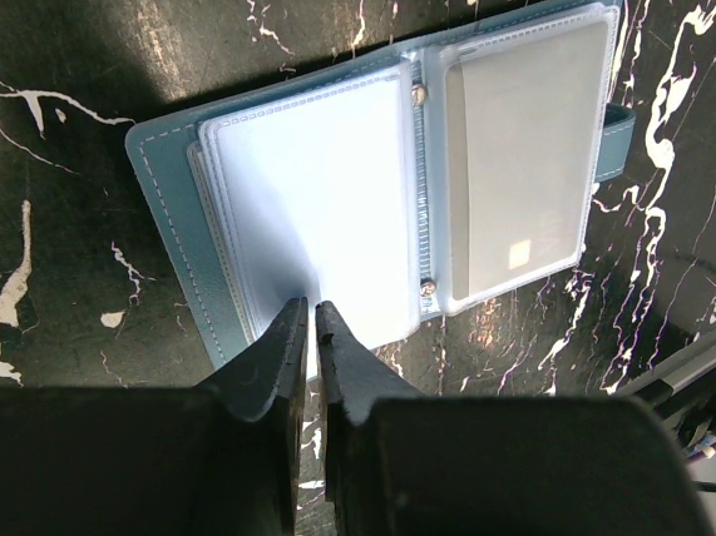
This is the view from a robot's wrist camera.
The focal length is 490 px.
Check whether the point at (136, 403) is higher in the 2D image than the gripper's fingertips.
No.
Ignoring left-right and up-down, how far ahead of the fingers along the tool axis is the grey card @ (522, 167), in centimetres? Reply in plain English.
I'd say 3.9 centimeters.
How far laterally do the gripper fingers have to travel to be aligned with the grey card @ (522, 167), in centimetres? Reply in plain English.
From here, 6.7 centimeters right.
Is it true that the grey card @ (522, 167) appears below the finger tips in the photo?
No.
